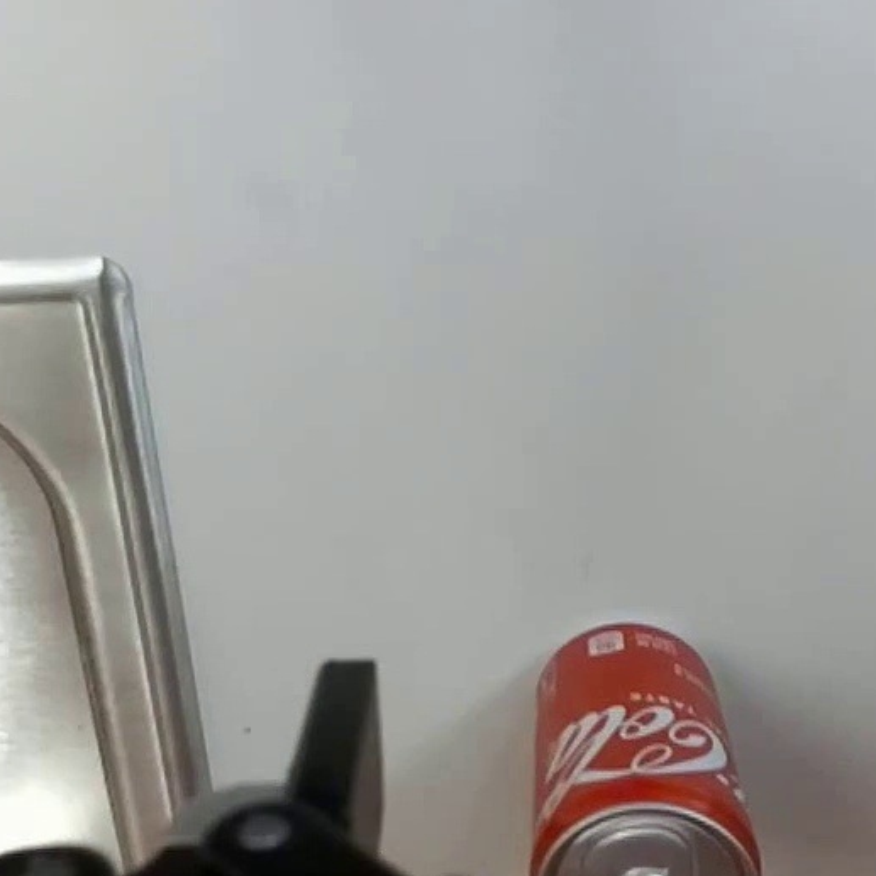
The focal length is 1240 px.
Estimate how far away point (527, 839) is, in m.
0.425
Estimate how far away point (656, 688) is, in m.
0.347
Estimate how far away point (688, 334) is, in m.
0.351
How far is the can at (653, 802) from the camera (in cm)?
31.3
